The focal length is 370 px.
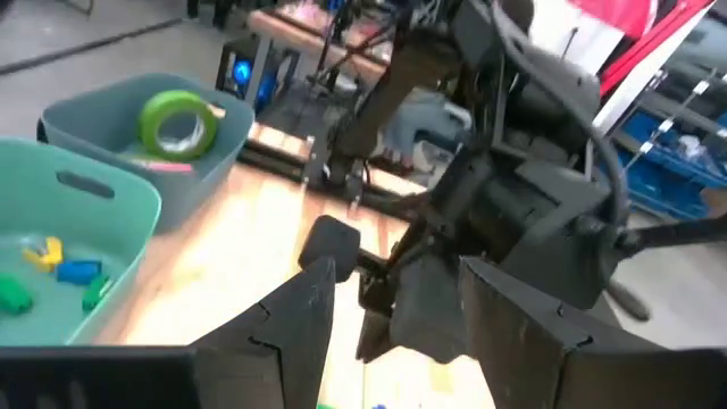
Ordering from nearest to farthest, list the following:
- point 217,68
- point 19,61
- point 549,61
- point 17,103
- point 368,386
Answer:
point 549,61, point 368,386, point 17,103, point 19,61, point 217,68

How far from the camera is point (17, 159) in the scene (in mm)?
372

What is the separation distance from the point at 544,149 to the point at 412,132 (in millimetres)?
2115

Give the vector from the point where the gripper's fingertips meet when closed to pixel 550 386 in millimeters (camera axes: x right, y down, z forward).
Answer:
(22, 12, -46)

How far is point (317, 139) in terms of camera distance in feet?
2.809

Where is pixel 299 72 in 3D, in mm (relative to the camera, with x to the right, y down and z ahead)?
(-563, -1149, 3103)

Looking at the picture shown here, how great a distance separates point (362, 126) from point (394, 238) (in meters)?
0.225

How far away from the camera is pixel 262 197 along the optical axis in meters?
0.654

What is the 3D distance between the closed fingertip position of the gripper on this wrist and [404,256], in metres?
0.161

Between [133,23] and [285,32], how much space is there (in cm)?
228.0

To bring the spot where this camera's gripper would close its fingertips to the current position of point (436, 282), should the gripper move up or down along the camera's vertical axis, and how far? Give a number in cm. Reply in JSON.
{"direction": "down", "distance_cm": 2.9}

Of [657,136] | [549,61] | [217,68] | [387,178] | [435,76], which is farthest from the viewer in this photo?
[657,136]

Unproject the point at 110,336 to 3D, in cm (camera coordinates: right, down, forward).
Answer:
(-26.0, 13.1, 37.0)

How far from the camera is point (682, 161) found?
12.910ft

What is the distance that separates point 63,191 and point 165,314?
173 mm

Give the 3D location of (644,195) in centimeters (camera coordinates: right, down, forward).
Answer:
(310.6, -13.5, 405.6)

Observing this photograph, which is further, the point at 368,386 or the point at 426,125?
the point at 426,125

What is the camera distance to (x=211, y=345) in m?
0.057

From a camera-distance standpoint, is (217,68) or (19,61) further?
(217,68)

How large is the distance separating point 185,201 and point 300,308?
1.546 feet

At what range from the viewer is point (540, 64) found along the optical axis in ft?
0.741

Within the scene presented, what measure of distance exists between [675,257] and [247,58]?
4.717 meters

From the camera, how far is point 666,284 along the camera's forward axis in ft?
10.799

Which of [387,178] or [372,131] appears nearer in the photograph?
[372,131]

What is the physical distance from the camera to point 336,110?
116.34 inches

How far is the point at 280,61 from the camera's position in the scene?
251.7 cm

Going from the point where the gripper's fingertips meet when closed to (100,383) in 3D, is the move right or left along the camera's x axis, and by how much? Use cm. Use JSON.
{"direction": "left", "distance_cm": 3.6}
